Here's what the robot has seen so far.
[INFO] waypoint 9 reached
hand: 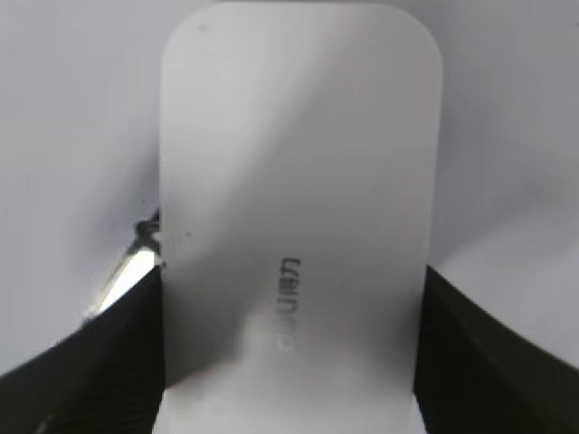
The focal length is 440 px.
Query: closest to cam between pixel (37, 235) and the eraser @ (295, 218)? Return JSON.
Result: {"result": "eraser @ (295, 218)"}
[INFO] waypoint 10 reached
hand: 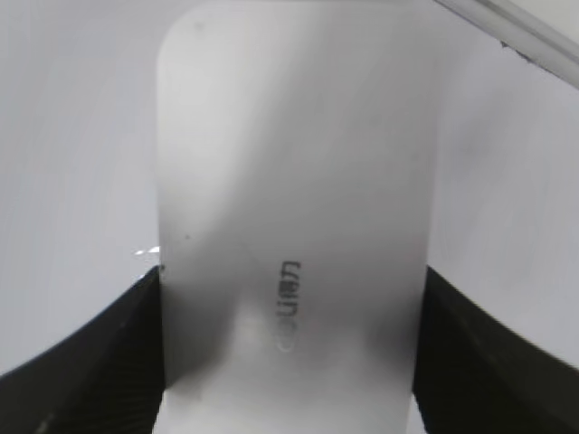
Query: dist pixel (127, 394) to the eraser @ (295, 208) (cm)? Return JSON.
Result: {"result_cm": 4.9}
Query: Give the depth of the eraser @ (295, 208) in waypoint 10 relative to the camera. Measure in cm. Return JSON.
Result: {"result_cm": 9.8}
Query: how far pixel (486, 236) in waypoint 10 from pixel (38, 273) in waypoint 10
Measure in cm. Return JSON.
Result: {"result_cm": 23.1}
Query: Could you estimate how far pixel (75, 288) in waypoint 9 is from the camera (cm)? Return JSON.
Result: {"result_cm": 13.8}
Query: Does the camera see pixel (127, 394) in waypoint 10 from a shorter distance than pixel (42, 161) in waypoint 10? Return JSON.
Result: {"result": true}
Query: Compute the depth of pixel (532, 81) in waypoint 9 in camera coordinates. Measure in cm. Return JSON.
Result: {"result_cm": 12.8}
